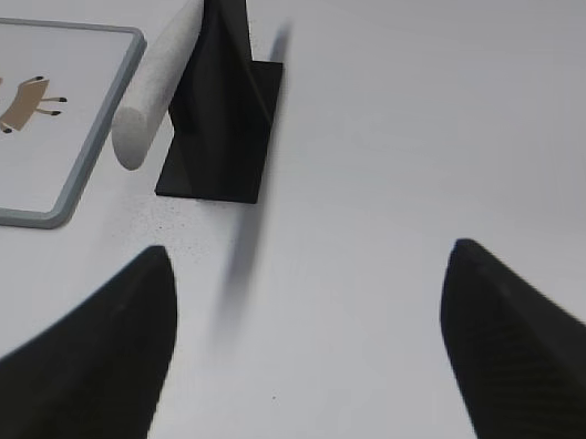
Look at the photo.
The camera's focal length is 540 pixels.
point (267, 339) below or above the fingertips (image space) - below
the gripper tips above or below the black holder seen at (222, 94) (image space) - below
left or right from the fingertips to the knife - left
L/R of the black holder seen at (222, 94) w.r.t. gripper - left
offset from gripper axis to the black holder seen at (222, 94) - left by 62 mm; down by 40 mm
